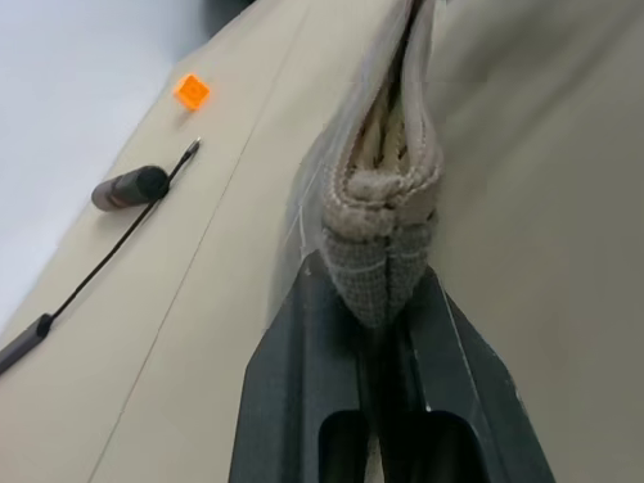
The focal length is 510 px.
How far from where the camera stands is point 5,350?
1.600 feet

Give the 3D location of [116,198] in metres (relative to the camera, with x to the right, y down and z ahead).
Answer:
(-0.206, -0.043, 0.502)

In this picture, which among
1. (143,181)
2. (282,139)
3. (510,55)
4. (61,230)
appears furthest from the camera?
(61,230)

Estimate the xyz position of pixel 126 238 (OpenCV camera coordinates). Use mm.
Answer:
(-186, -3, 478)

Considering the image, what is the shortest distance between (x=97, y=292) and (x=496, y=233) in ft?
1.249

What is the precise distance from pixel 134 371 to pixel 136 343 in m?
0.025

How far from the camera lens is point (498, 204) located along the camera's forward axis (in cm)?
17.6

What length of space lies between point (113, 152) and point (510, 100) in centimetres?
67.3

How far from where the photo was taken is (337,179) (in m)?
0.068

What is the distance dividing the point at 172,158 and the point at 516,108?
41.9cm

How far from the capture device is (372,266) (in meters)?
0.065

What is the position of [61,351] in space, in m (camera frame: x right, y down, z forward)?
(-0.216, 0.091, 0.417)

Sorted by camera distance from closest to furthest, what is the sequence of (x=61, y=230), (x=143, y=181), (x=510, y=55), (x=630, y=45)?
(x=630, y=45) < (x=510, y=55) < (x=143, y=181) < (x=61, y=230)

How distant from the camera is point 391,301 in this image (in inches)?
2.69

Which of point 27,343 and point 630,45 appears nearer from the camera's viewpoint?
point 630,45

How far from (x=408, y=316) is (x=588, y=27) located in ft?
0.611

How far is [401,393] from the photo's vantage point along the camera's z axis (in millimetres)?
63

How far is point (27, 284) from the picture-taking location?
622 mm

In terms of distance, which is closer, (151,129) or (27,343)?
(27,343)

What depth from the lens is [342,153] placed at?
0.233 ft

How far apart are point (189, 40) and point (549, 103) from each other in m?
0.853

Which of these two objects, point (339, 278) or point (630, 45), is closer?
point (339, 278)

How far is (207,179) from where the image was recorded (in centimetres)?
42.2
